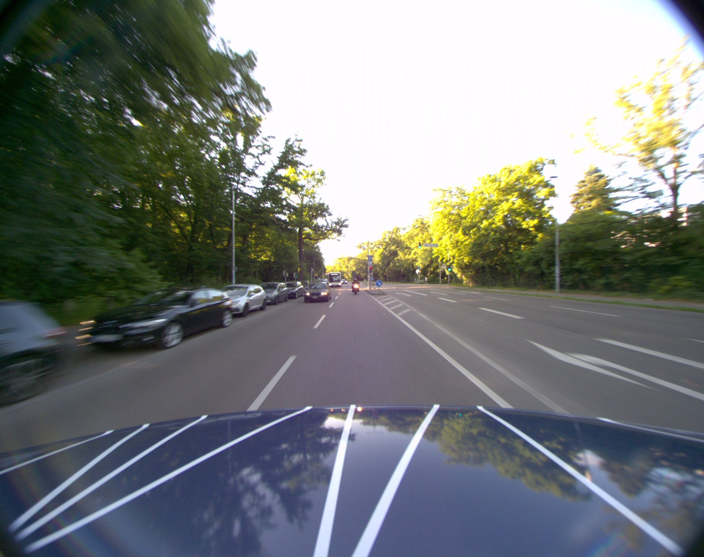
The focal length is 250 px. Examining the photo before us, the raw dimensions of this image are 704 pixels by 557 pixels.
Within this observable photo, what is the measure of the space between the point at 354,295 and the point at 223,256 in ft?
39.8

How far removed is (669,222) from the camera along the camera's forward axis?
45.4 ft

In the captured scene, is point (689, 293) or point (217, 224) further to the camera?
point (217, 224)

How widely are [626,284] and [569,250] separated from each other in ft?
12.2

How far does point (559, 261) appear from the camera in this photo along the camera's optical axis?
1809 centimetres

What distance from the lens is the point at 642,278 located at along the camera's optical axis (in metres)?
13.6

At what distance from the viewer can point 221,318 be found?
27.4ft

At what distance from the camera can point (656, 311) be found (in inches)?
368

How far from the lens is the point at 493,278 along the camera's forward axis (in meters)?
29.0

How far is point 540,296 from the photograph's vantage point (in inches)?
635

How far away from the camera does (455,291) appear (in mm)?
23669

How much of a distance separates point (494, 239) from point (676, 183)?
11.6m

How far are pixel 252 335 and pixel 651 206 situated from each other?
82.2ft

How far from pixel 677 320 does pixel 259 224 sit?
26101mm

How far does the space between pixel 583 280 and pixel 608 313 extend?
36.3ft

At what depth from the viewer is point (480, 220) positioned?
28345 mm

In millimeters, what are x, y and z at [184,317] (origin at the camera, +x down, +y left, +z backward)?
(929, 4341, -6356)

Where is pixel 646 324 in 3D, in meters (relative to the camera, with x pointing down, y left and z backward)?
(1.25, -8.40, -7.09)

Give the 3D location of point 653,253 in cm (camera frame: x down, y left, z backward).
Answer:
(-167, -1825, -1502)

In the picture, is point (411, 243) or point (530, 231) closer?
point (530, 231)

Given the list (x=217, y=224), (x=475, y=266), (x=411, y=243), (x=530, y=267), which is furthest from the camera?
(x=411, y=243)

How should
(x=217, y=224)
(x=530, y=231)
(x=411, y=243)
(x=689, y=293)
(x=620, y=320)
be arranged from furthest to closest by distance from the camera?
(x=411, y=243)
(x=530, y=231)
(x=217, y=224)
(x=689, y=293)
(x=620, y=320)
